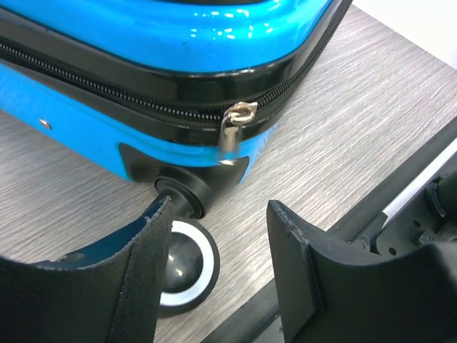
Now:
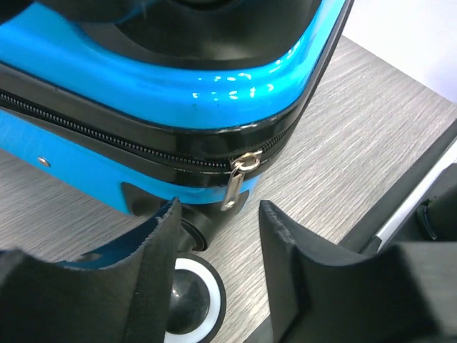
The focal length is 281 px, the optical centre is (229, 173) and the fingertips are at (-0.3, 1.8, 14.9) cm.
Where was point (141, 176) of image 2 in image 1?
[138, 134]
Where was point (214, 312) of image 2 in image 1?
[207, 274]
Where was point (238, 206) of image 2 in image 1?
[238, 174]
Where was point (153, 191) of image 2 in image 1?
[151, 152]
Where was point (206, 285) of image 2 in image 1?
[201, 248]
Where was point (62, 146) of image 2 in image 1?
[62, 104]
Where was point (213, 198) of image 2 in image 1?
[212, 161]
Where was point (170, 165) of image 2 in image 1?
[166, 120]
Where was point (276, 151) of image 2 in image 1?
[277, 109]
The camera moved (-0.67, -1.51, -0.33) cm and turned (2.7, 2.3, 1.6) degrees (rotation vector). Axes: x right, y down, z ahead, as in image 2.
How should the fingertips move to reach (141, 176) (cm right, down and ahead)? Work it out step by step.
Same point in image 1: (138, 134)
Lens distortion: small
Corrected for the turn = (138, 134) rotated by (-2.7, -2.3, -1.6) degrees = (125, 150)
Disparity in y = 150 − 176 = -26 px
Pixels from centre = 150 − 173 = -23 px
Depth = (focal length × move down − pixels from centre × move ahead) / disparity = (281 × (-1.51) − (-23) × (-0.33)) / (-26) = (-424.31 − 7.59) / (-26) = -431.9 / (-26) = 16.6 cm
Right of the camera = (x − centre x) × depth / focal length = (141 − 229) × 16.6 / 281 = -5.2 cm
Down from the camera = (y − centre y) × depth / focal length = (176 − 173) × 16.6 / 281 = 0.2 cm
From the fingertips = (right, down, depth) − fingertips = (-5.2, 0.2, 16.6) − (-0.3, 1.8, 14.9) = (-4.9, -1.6, 1.7) cm
Is that point where the fingertips would close? no
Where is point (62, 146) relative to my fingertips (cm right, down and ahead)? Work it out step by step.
Same point in image 1: (62, 104)
Lens distortion: small
Corrected for the turn = (62, 104) rotated by (-2.7, -2.3, -1.6) degrees = (46, 121)
Disparity in y = 121 − 146 = -25 px
Pixels from centre = 121 − 173 = -52 px
Depth = (focal length × move down − pixels from centre × move ahead) / disparity = (281 × (-1.51) − (-52) × (-0.33)) / (-25) = (-424.31 − 17.16) / (-25) = -441.47 / (-25) = 17.7 cm
Right of the camera = (x − centre x) × depth / focal length = (62 − 229) × 17.7 / 281 = -10.5 cm
Down from the camera = (y − centre y) × depth / focal length = (146 − 173) × 17.7 / 281 = -1.7 cm
From the fingertips = (right, down, depth) − fingertips = (-10.5, -1.7, 17.7) − (-0.3, 1.8, 14.9) = (-10.2, -3.5, 2.8) cm
Is that point where the fingertips would close? no
